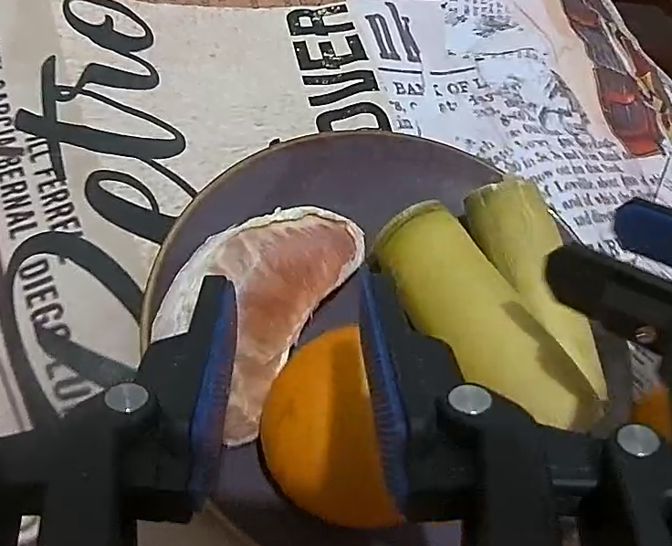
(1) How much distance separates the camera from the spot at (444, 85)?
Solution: The range from the camera to the spot at (444, 85) is 0.319 meters.
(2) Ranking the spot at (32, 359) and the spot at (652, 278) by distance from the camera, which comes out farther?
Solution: Of the spot at (32, 359) and the spot at (652, 278), the one farther from the camera is the spot at (32, 359).
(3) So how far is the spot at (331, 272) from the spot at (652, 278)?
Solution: Straight-line distance, the spot at (331, 272) to the spot at (652, 278): 0.114 meters.
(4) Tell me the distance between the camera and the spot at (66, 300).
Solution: From the viewpoint of this photo, the spot at (66, 300) is 0.189 meters away.
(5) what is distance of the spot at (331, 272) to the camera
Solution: As far as I can tell, the spot at (331, 272) is 0.206 meters from the camera.
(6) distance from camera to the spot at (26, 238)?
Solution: The distance between the lens and the spot at (26, 238) is 0.202 meters.
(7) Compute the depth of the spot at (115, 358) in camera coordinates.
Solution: The distance between the lens and the spot at (115, 358) is 0.185 meters.
